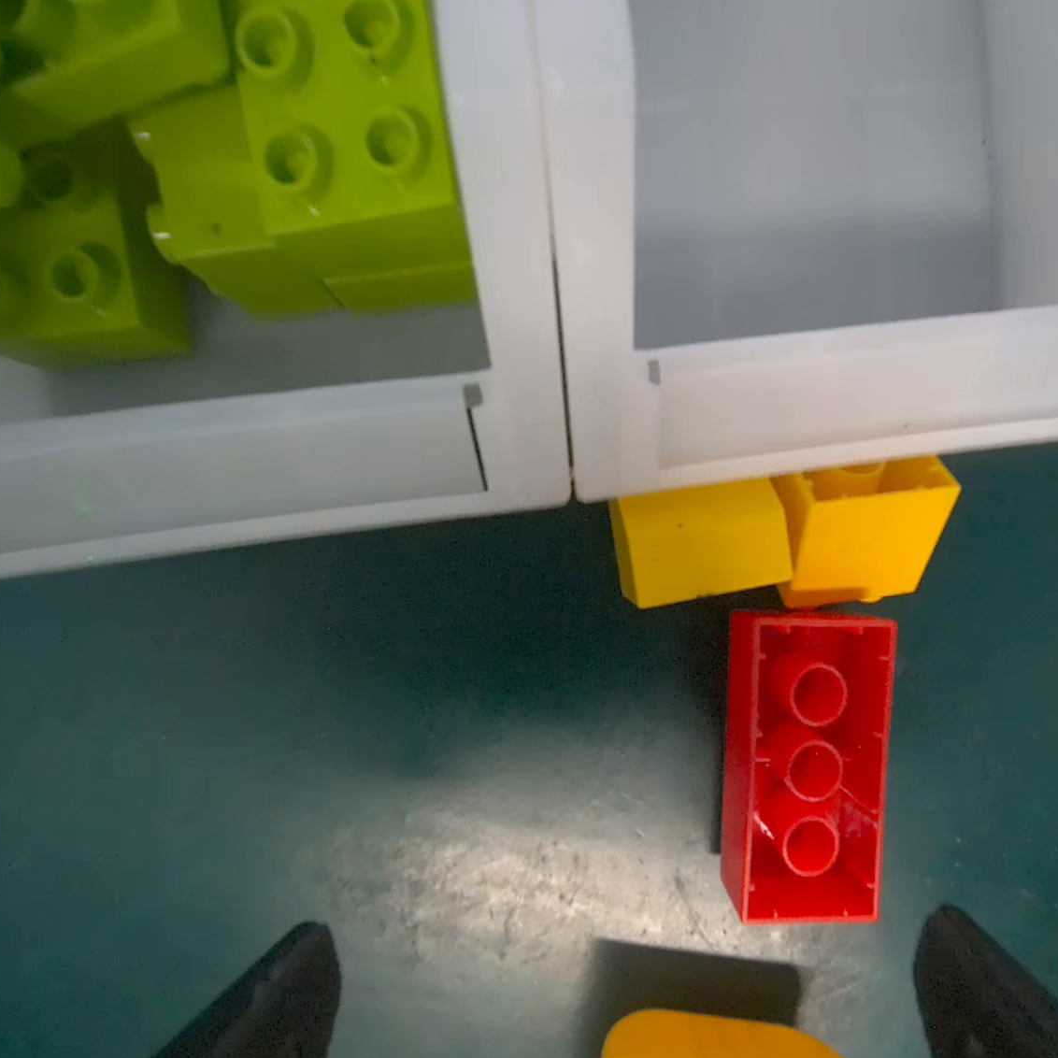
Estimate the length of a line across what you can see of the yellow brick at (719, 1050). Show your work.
True span ≈ 5.7 cm
Edges: (603, 1050), (832, 1050)
Span in the image = 832 - 603 = 229 px
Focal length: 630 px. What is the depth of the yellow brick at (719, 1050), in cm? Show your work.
Depth = focal length · true span / span in the image = 630 · 5.7 / 229 = 15.7 cm
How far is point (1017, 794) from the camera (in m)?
0.167
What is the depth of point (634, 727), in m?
0.155
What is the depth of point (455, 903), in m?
0.154
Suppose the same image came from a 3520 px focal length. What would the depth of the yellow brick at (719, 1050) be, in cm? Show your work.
Depth = focal length · true span / span in the image = 3520 · 5.7 / 229 = 87.6 cm
